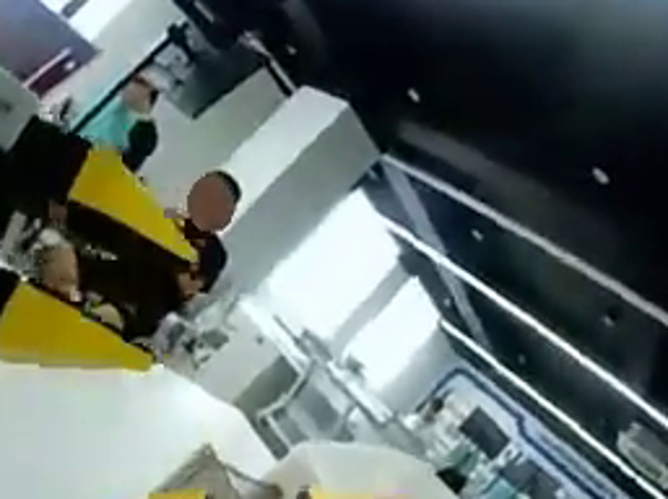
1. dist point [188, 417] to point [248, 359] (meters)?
~2.42 m
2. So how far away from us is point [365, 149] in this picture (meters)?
~4.82 m
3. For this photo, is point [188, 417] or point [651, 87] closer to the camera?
Point [188, 417]
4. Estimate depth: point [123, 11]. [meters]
~3.67 m
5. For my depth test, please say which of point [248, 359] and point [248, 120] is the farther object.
Point [248, 120]
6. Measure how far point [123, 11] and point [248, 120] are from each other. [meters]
~1.63 m
